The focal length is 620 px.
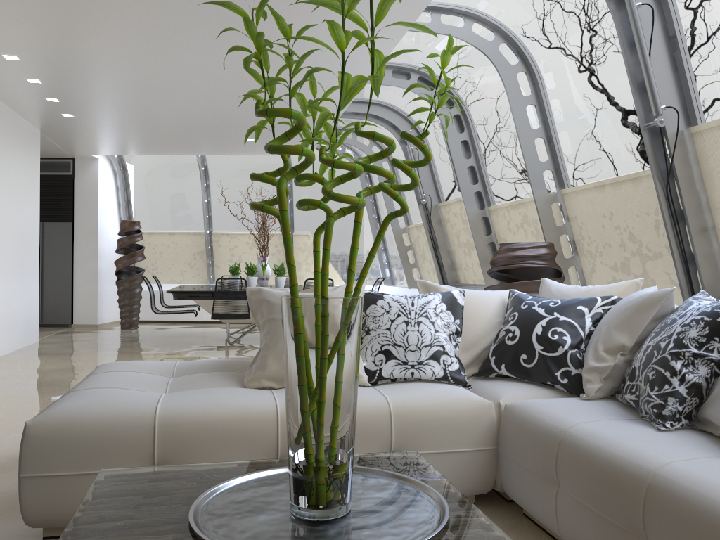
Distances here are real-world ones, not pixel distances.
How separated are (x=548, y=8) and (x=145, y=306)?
9.14 m

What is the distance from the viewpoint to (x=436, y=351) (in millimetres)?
2893

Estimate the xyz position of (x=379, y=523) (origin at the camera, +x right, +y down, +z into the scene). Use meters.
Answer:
(0.04, 0.58, 1.43)

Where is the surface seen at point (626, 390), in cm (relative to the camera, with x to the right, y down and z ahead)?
(100, 45, 235)

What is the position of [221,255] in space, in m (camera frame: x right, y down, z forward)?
(-2.64, -0.28, 11.93)

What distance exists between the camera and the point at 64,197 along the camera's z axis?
10.7 m

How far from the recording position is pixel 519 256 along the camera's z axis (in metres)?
4.58

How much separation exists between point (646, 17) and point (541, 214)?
196 cm

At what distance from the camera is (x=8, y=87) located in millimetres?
6540

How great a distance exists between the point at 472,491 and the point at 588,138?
11.2 feet

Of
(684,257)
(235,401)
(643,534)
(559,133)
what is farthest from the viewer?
(559,133)

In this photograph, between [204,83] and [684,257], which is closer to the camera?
[684,257]

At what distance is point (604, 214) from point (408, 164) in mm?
3989

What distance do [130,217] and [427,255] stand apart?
5921 mm

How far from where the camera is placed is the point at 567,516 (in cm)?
210

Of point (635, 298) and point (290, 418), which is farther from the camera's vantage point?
point (635, 298)

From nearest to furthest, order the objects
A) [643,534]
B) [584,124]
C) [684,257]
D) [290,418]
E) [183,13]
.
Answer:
1. [290,418]
2. [643,534]
3. [684,257]
4. [183,13]
5. [584,124]

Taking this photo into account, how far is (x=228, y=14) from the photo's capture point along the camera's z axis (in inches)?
182

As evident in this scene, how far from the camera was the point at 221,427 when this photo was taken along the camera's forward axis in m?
2.38

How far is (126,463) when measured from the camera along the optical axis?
2294 millimetres

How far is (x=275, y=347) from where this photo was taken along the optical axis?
2841 millimetres

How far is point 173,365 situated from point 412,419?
4.92ft

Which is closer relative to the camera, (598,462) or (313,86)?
(313,86)
